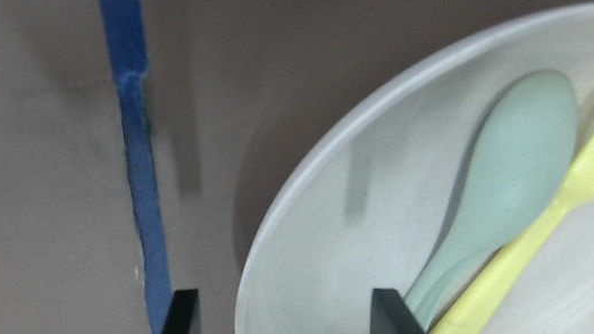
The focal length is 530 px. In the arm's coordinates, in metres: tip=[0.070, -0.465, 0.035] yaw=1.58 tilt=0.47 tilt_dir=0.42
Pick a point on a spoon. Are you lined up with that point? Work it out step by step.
Spoon: at (526, 140)
Where the gripper would land: (268, 254)
Gap right in the picture ≈ 0.086 m
Gap up in the picture ≈ 0.033 m
Picture right, in the arm's axes = (cos(yaw), sin(yaw)) = (cos(1.58), sin(1.58)) = (-0.009, 1.000)
Picture up, in the arm's axes = (-sin(yaw), cos(yaw)) = (-1.000, -0.009)
Move = gap right * picture right + gap up * picture up = 0.086 * (-0.009, 1.000) + 0.033 * (-1.000, -0.009) = (-0.034, 0.086) m
Goal = tip + move = (0.070, -0.465) + (-0.034, 0.086) = (0.036, -0.379) m
Distance to move = sqrt((-0.034)^2 + 0.086^2) = 0.092 m
Lined up (within 0.02 m)? 0.092 >= 0.02, so no
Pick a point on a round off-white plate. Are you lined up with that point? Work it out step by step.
Round off-white plate: at (351, 227)
Where the gripper would land: (268, 254)
Gap right in the picture ≈ 0.033 m
Gap up in the picture ≈ -0.003 m
Picture right, in the arm's axes = (cos(yaw), sin(yaw)) = (cos(1.58), sin(1.58)) = (-0.009, 1.000)
Picture up, in the arm's axes = (-sin(yaw), cos(yaw)) = (-1.000, -0.009)
Move = gap right * picture right + gap up * picture up = 0.033 * (-0.009, 1.000) + (-0.003) * (-1.000, -0.009) = (0.003, 0.033) m
Goal = tip + move = (0.070, -0.465) + (0.003, 0.033) = (0.073, -0.432) m
Distance to move = sqrt(0.003^2 + 0.033^2) = 0.033 m
Lined up (within 0.02 m)? 0.033 >= 0.02, so no
